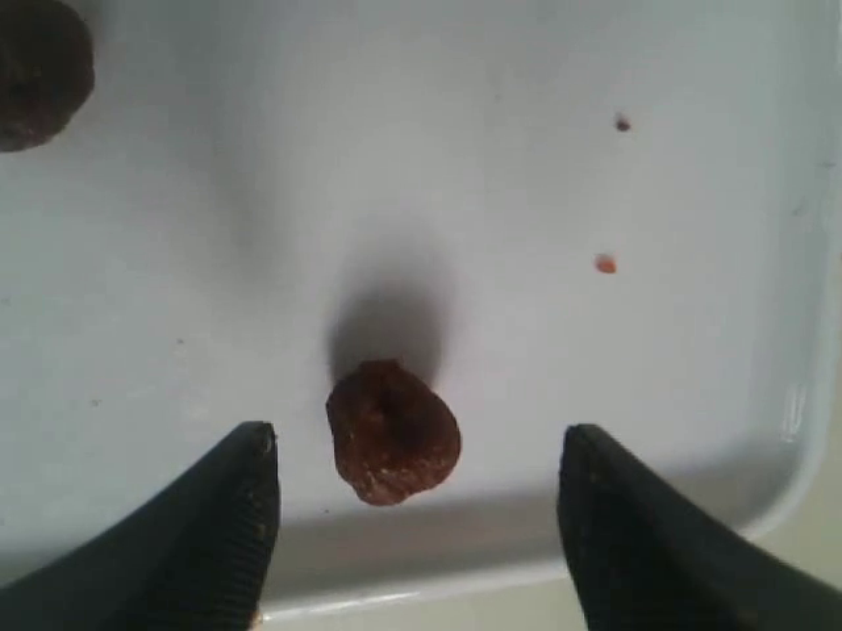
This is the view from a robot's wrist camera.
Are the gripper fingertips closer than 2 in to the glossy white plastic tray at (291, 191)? no
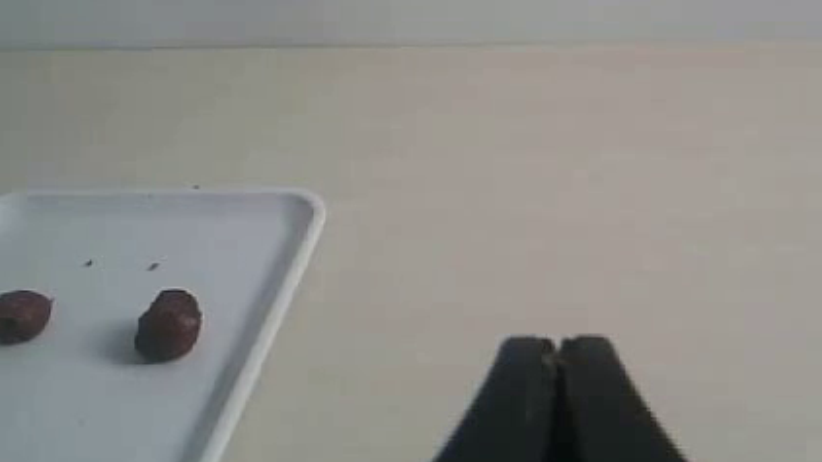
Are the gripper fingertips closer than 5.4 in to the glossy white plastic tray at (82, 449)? no
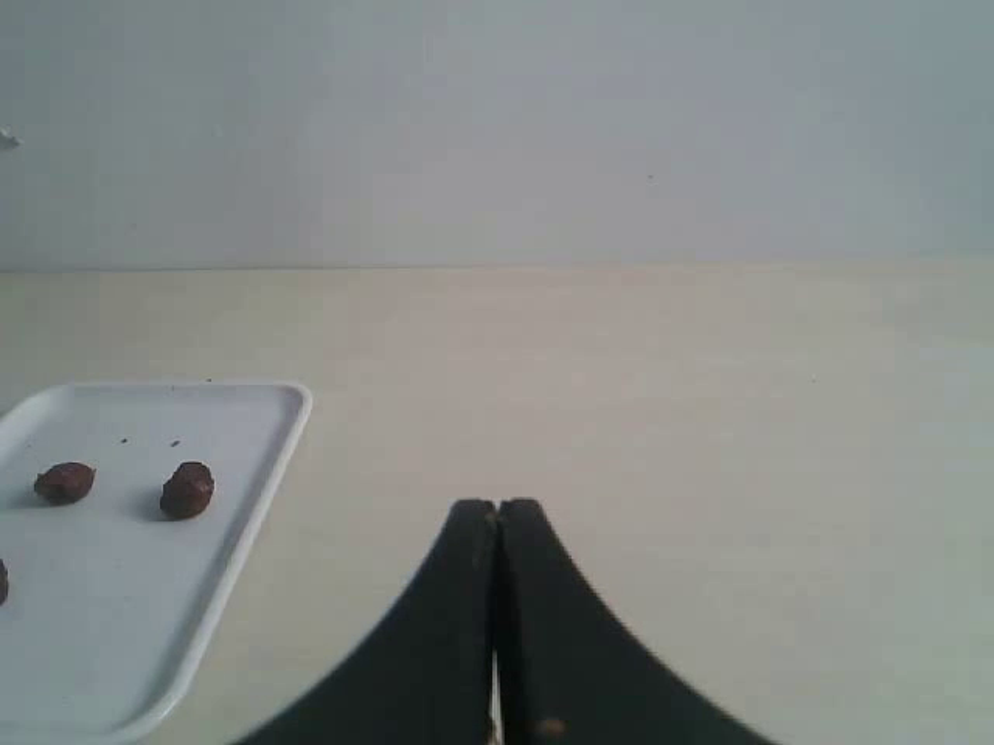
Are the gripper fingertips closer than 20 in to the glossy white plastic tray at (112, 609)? yes
